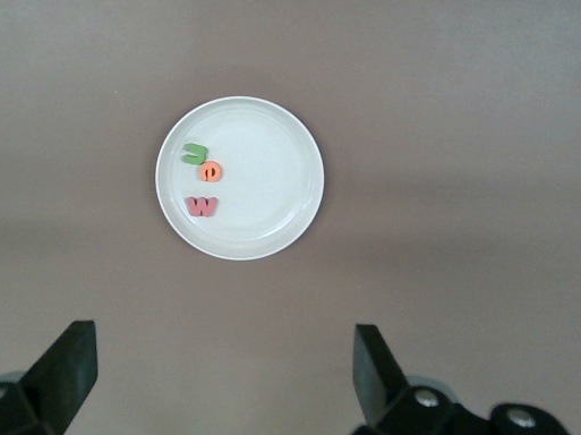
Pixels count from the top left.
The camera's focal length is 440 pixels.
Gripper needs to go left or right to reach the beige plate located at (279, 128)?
Right
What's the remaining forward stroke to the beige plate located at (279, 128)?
14.5 in
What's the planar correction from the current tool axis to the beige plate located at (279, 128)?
1.6 in to the right / 2.8 in up
